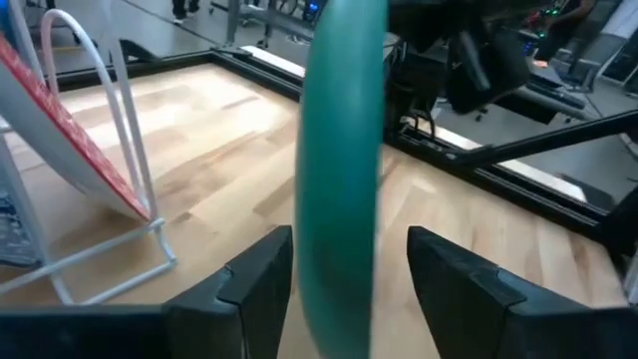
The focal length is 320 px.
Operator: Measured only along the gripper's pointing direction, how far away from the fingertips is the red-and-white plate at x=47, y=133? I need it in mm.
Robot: Roughly 55 mm ahead of the tips.
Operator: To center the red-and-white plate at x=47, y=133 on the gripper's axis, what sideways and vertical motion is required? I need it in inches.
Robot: It's 5.6 in left and 1.0 in up.
